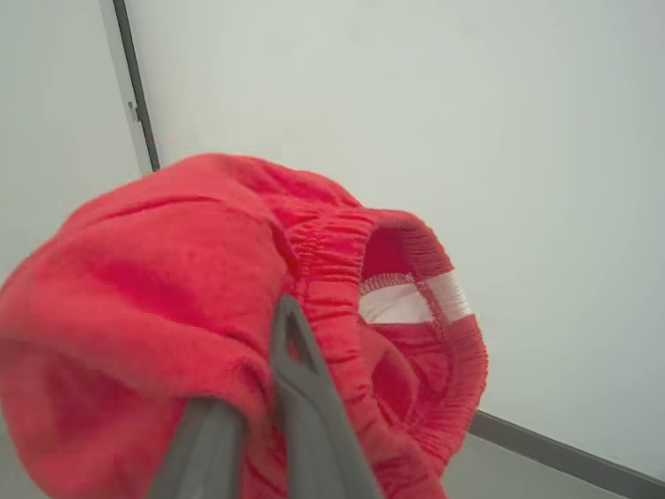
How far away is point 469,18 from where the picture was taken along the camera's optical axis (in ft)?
1.654

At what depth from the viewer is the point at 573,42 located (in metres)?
0.458

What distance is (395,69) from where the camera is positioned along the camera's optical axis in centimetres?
57.2

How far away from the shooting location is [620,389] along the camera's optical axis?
539 millimetres

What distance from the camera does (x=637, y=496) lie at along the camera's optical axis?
56.5 centimetres

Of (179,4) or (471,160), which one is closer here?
(471,160)

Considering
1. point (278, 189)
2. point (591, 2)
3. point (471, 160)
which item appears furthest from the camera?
point (471, 160)

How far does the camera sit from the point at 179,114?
0.857 meters

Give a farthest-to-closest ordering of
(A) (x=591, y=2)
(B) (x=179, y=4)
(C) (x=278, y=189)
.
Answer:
(B) (x=179, y=4)
(A) (x=591, y=2)
(C) (x=278, y=189)

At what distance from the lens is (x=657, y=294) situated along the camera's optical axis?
0.483 metres

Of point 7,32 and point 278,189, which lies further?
point 7,32

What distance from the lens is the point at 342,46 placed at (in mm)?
604

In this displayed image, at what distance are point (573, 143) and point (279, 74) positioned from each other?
410mm

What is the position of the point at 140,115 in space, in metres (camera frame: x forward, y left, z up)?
(0.838, 0.371, 0.259)

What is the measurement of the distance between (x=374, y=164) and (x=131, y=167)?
49.2 cm

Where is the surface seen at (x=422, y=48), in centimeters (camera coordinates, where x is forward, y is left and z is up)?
(54.5, -10.3, 23.2)

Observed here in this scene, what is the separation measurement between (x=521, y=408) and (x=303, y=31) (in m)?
0.613

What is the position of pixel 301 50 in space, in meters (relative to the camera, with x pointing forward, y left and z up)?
(0.641, 0.044, 0.278)

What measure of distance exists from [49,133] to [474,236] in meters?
0.690

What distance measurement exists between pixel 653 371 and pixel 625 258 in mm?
140

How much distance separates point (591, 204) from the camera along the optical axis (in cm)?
49.3

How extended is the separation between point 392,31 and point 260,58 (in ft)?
0.747
